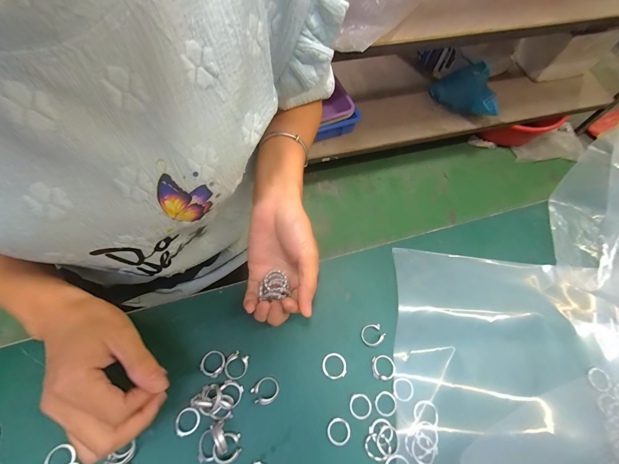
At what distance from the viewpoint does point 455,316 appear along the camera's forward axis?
0.282 meters

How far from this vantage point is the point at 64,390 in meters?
0.173

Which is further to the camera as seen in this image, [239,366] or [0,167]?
[239,366]

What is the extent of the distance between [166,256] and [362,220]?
0.895m

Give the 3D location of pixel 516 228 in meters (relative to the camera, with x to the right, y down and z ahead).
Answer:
(0.255, -0.004, 0.333)

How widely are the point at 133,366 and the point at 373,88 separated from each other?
1336mm

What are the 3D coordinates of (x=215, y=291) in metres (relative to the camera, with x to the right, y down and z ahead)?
(-0.099, 0.062, 0.284)

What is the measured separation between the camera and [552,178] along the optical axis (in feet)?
3.921

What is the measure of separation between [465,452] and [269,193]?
29.1 cm

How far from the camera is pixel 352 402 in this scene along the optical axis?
248mm

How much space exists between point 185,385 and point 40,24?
10.47 inches

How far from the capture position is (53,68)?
0.459ft

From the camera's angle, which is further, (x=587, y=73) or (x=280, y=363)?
(x=587, y=73)

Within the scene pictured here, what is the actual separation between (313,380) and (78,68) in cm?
28.3

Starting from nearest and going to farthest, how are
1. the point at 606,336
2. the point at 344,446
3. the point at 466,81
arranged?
the point at 344,446 < the point at 606,336 < the point at 466,81

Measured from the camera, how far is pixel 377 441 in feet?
0.775

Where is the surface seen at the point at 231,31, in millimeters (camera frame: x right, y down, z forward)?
(-47, -121, 163)

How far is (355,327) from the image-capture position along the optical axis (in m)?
0.276

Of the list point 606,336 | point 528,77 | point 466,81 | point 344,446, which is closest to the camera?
point 344,446

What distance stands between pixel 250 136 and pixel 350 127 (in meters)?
0.914

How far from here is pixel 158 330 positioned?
26.5 cm

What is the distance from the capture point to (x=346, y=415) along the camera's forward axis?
244 mm

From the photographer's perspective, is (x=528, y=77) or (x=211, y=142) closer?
(x=211, y=142)
